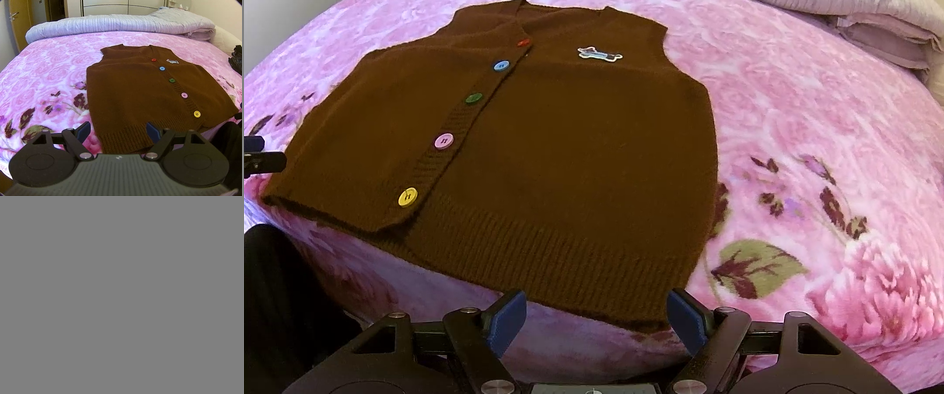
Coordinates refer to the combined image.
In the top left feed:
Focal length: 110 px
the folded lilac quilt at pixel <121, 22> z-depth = 71.0cm
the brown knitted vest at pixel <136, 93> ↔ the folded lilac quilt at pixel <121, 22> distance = 71.1cm
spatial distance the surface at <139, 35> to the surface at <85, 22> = 40.5cm
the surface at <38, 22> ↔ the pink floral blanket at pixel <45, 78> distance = 288.5cm
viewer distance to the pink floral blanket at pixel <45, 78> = 29.9cm
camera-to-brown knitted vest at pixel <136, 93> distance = 24.7cm
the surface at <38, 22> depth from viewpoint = 176.9cm
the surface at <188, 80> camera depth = 30.2cm
